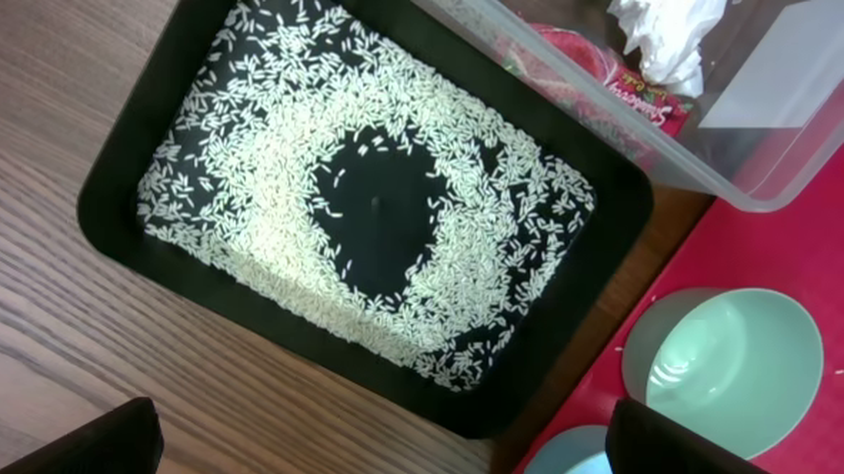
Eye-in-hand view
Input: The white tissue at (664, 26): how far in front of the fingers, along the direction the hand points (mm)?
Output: 207 millimeters.
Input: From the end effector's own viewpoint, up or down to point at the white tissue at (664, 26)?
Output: Up.
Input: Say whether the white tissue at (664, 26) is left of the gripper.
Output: No.
